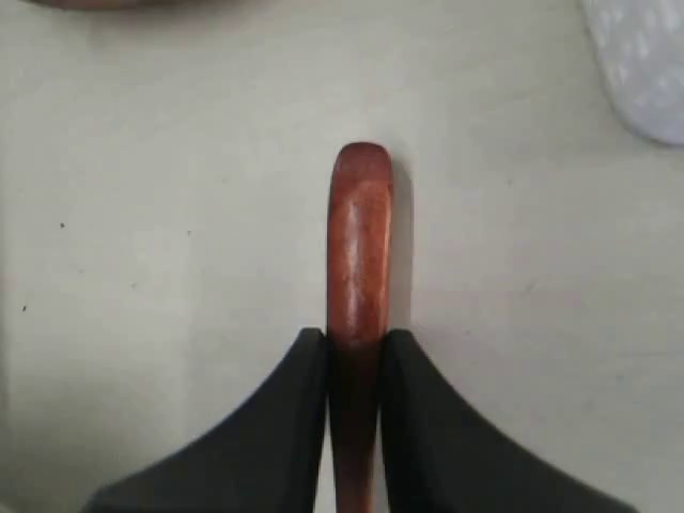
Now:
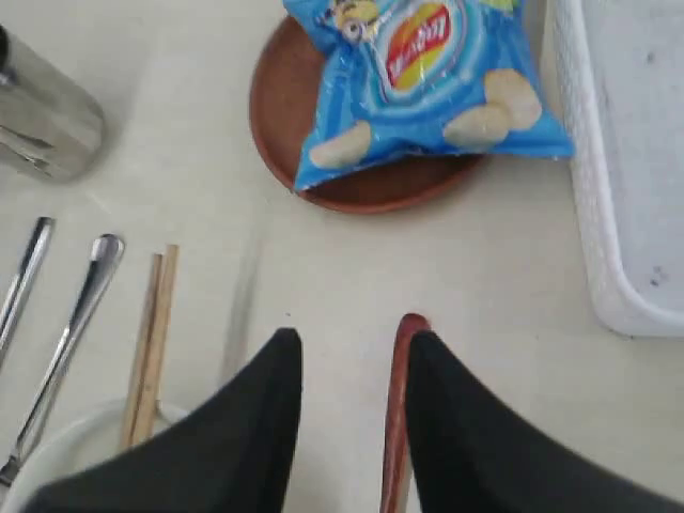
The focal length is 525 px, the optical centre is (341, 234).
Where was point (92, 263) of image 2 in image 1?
out of view
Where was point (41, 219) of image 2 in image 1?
out of view
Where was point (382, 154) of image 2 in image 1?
out of view
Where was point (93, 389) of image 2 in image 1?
out of view
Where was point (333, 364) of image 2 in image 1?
[171, 306]
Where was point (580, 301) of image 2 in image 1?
[604, 107]
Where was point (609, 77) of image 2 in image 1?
out of view
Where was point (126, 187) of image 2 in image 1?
out of view
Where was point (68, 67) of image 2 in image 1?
out of view
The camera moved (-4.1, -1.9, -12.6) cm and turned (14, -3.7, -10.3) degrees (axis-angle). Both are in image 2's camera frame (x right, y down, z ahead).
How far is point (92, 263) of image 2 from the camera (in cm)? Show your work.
Match in image 1: out of view, so can't triangulate
Estimated depth ≈ 32.6 cm
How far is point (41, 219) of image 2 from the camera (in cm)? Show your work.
Match in image 1: out of view, so can't triangulate
Estimated depth ≈ 34.8 cm
